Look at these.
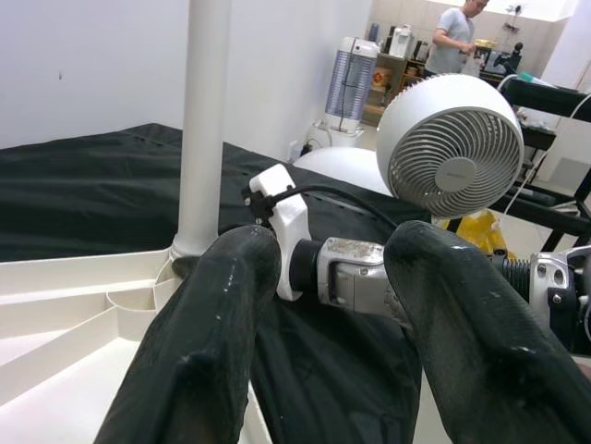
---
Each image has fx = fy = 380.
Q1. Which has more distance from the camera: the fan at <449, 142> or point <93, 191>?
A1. the fan at <449, 142>

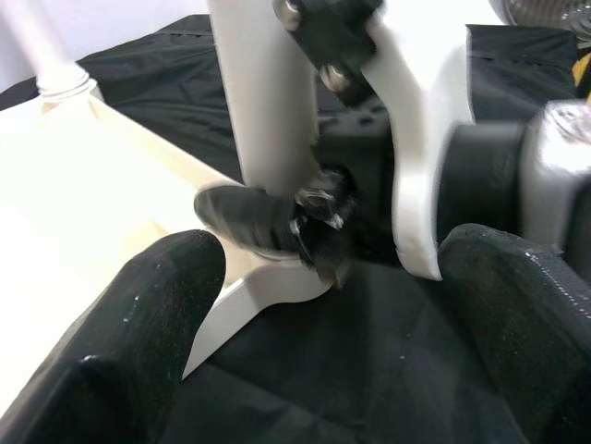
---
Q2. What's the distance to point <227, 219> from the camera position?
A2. 133 mm

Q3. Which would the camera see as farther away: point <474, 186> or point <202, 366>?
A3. point <202, 366>

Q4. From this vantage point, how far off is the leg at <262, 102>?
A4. 129 mm

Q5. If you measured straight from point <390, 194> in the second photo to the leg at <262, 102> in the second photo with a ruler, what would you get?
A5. 55 mm

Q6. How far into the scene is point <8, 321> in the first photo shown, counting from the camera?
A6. 284 mm

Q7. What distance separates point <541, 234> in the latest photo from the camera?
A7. 86 mm

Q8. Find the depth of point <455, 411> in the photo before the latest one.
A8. 68 mm

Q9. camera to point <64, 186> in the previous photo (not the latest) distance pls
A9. 460 mm

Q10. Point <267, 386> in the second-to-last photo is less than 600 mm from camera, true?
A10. yes

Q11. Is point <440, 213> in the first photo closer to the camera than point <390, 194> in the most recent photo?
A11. no

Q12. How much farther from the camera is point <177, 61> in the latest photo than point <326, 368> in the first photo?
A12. 114 mm

